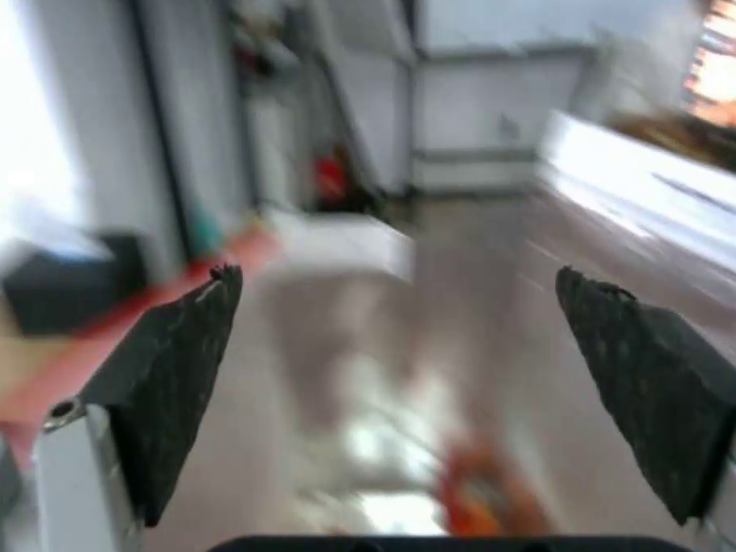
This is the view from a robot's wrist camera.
Query: Given 6 m, is the spot at 374,170 nearer the camera than that?
Result: Yes.
Query: If I drew a straight line from the spot at 374,170 to the spot at 392,120, how long would it be? Tell me briefly.
Result: The Euclidean distance from the spot at 374,170 to the spot at 392,120 measures 0.31 m.
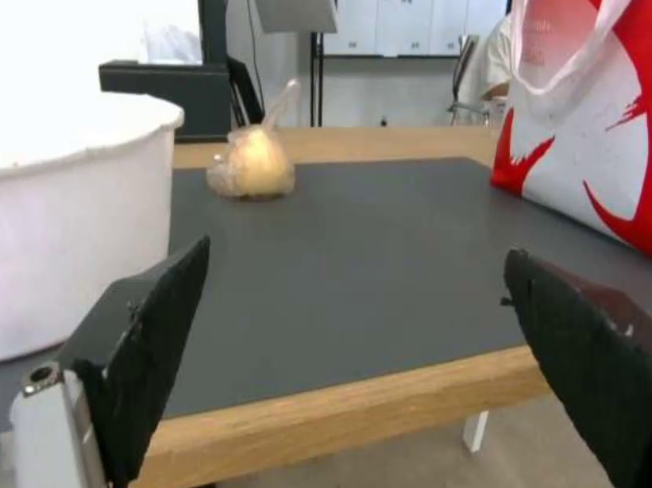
Query: Given 0.16 m, is the spot at 47,333 nearer the camera than that?
Result: No.
Query: If I drew a straight line from the spot at 380,405 to the spot at 67,87, how long would it be? Tell me briefly.
Result: The Euclidean distance from the spot at 380,405 to the spot at 67,87 measures 0.75 m.
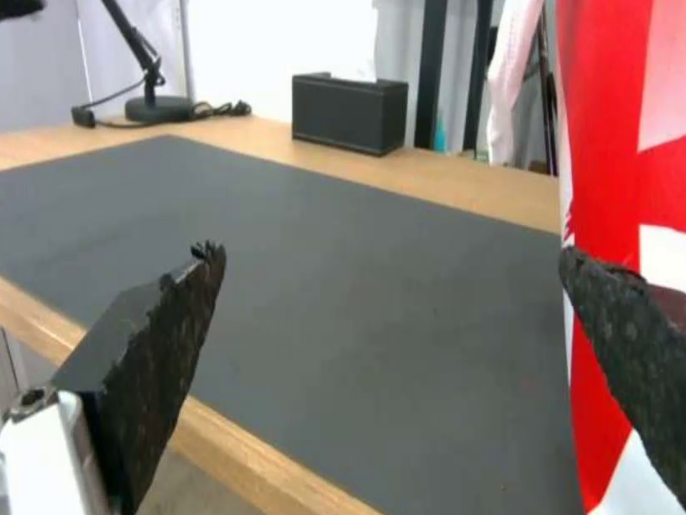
Query: Given 0.4 m, is the spot at 374,207 nearer the camera than that?
Result: No.
Query: If I drew a straight line from the spot at 352,408 to the spot at 64,449, how long would it be? Tell me briefly.
Result: The Euclidean distance from the spot at 352,408 to the spot at 64,449 measures 0.21 m.
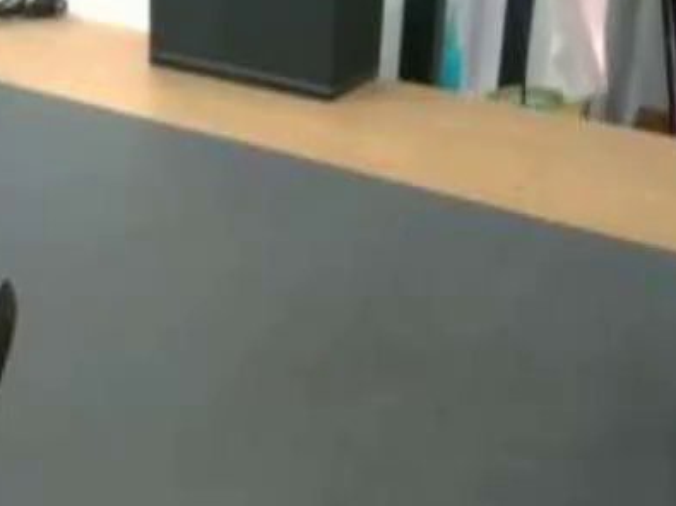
Query: Given 0.61 m, is the spot at 91,488 nearer the camera than that?
Result: Yes.
Query: If I drew a straight line from the spot at 21,209 to the spot at 142,458, how long would it be? Tell me briefly.
Result: The Euclidean distance from the spot at 21,209 to the spot at 142,458 measures 0.24 m.
